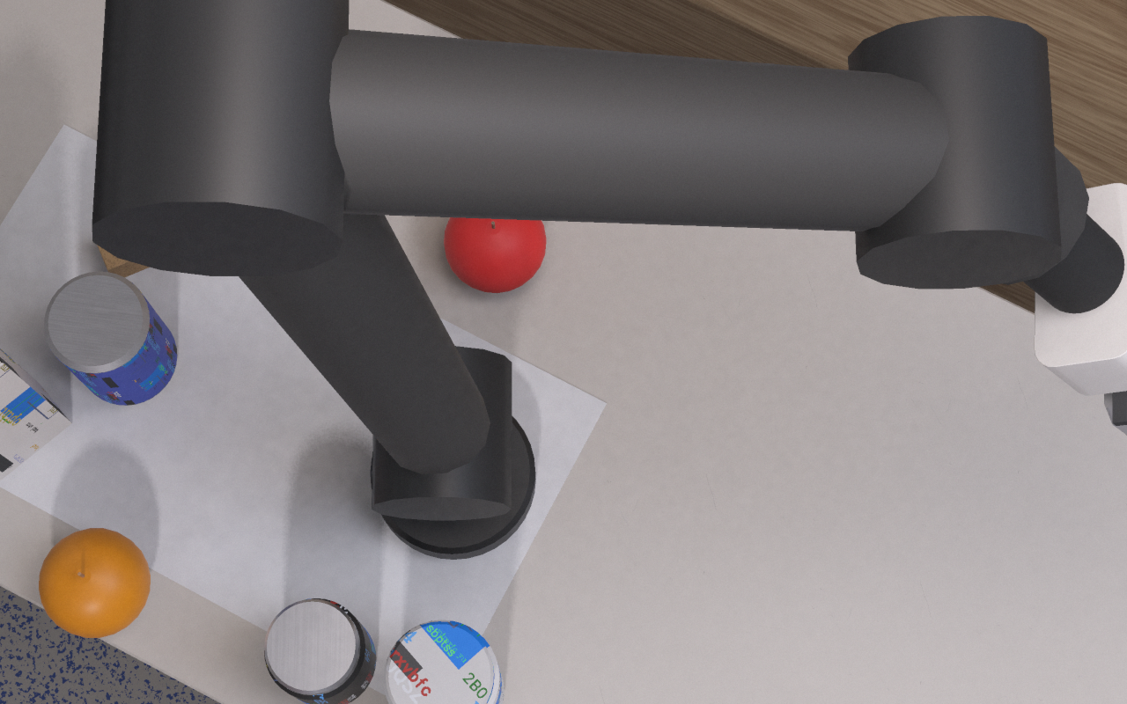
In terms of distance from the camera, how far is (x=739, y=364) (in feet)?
4.807

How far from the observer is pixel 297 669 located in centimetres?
130.2

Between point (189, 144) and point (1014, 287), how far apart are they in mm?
1359

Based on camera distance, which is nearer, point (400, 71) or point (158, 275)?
point (400, 71)

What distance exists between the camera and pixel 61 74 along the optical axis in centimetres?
152.3

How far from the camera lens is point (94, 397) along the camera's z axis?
4.781 feet

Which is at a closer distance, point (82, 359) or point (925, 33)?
point (925, 33)

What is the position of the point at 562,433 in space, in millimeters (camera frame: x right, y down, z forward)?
(-1, 61, 1451)

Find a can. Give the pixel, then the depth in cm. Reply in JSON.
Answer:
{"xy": [110, 338], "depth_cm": 135.5}

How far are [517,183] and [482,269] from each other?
0.670m

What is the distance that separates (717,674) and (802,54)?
55.7 cm

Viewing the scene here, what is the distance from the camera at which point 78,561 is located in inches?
53.36

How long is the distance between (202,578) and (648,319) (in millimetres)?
384

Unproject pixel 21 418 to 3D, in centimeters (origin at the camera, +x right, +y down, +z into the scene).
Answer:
(-38.3, 4.7, 137.2)

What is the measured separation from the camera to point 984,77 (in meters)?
0.848

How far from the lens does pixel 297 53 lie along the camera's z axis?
0.697 meters

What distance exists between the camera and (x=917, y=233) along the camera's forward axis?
837 mm
